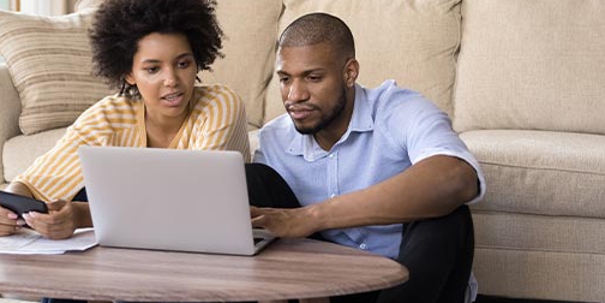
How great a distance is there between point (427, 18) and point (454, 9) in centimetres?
11

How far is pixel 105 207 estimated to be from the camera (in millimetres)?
1669

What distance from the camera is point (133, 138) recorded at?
218cm

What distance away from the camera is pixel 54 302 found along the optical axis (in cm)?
207

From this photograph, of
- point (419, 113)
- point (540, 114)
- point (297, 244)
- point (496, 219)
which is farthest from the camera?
point (540, 114)

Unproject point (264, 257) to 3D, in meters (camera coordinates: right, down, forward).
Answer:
(-0.06, 0.17, 1.62)

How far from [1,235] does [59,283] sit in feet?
1.24

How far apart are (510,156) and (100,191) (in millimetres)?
1263

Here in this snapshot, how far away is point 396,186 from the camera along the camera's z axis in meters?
1.88

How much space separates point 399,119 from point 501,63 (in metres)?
1.16

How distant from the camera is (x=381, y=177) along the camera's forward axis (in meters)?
2.18

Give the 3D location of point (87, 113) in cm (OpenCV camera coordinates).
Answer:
(-45, -8, 219)

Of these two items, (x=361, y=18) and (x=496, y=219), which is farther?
(x=361, y=18)

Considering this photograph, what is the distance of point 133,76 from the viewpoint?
2.21 m

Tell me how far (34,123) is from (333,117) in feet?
4.05

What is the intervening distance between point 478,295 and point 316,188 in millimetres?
831

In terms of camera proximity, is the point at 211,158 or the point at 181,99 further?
the point at 181,99

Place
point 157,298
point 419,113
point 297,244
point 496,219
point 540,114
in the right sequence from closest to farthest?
point 157,298 < point 297,244 < point 419,113 < point 496,219 < point 540,114

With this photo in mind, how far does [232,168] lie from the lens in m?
1.57

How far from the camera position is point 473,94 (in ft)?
10.5

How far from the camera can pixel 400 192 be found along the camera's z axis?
1.87 meters

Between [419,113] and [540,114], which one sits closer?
[419,113]

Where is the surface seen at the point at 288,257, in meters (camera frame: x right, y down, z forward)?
(-0.02, 0.17, 1.62)
